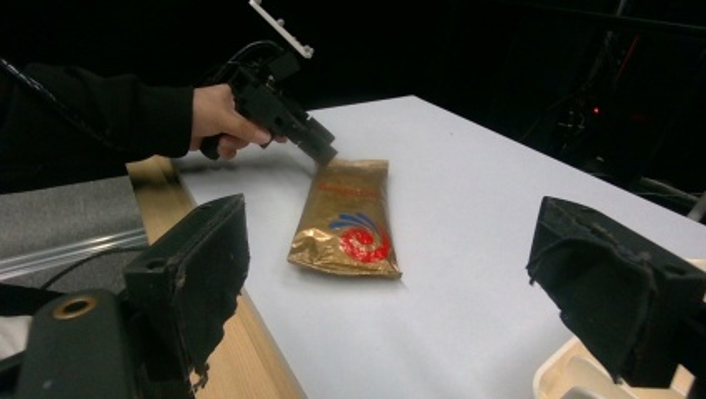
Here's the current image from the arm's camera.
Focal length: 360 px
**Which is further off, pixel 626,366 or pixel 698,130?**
Pixel 698,130, by depth.

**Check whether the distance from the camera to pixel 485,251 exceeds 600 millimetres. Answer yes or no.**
No.

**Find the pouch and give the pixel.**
350,220

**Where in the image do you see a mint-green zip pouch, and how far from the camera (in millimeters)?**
I can't answer that: there isn't a mint-green zip pouch in the photo.

